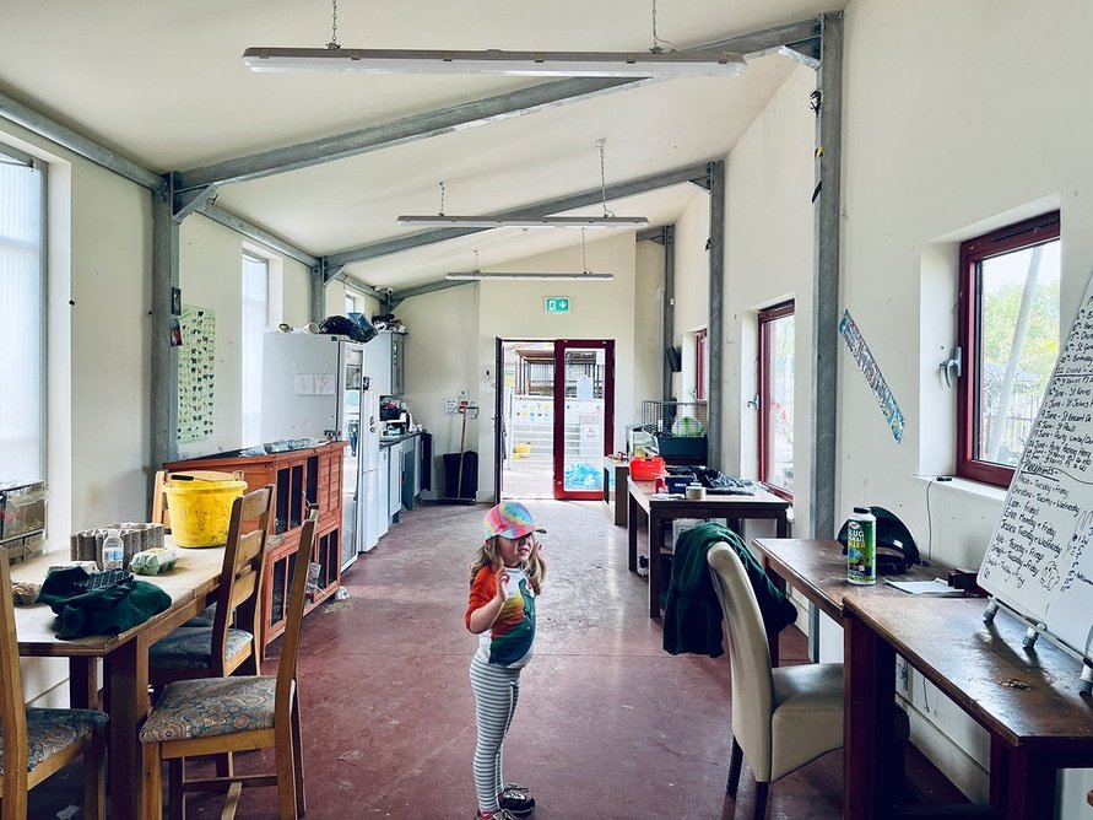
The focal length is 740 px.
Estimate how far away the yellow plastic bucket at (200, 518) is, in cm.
298.0
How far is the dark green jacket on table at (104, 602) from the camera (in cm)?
202.7
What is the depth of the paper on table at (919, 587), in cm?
239.3
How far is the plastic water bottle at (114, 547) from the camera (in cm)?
262.7
